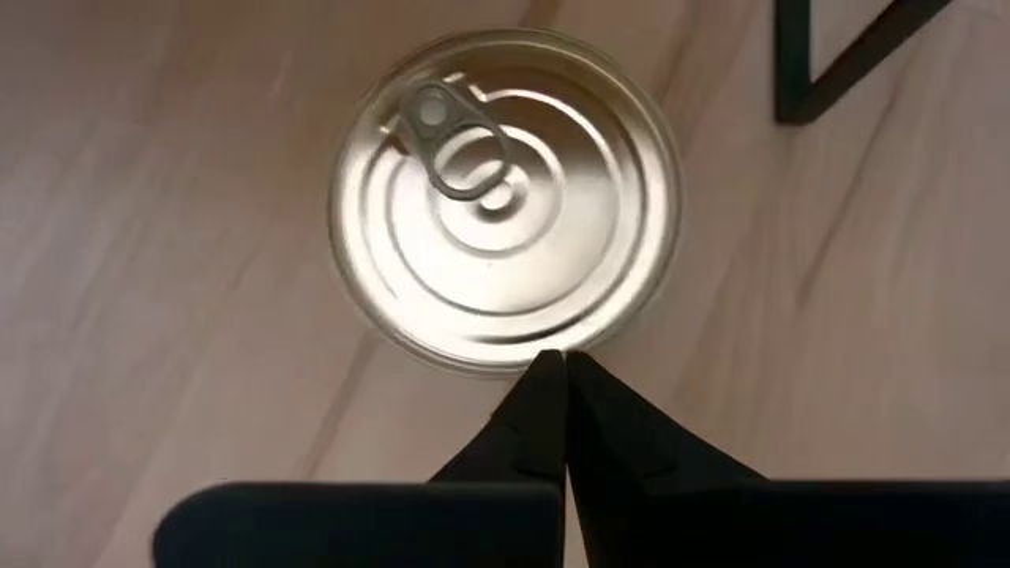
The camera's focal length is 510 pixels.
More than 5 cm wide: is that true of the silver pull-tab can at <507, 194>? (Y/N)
Y.
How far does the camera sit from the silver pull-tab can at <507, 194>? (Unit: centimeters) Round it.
Looks like 13 cm.
